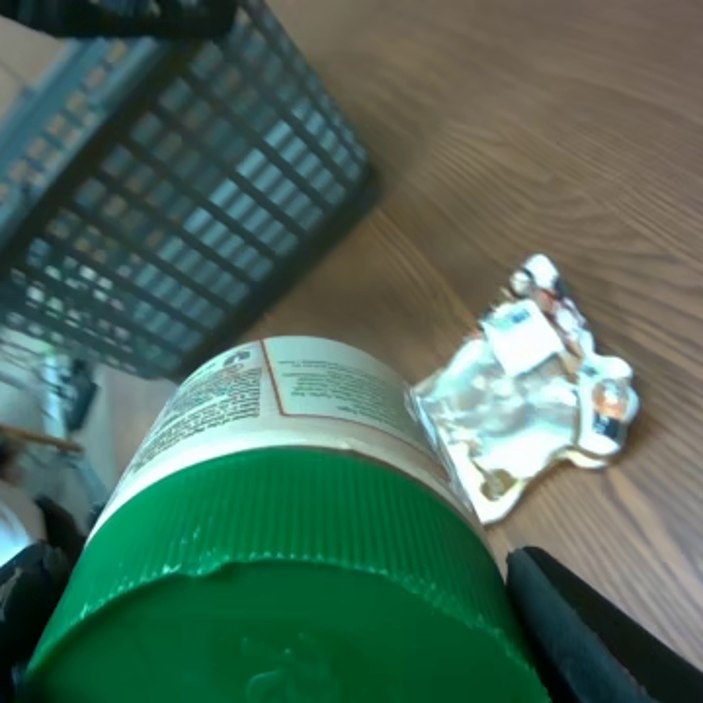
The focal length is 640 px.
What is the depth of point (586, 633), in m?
0.071
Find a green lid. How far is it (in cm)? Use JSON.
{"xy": [288, 578], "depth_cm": 7.1}
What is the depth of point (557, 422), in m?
0.402
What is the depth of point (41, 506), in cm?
50.6
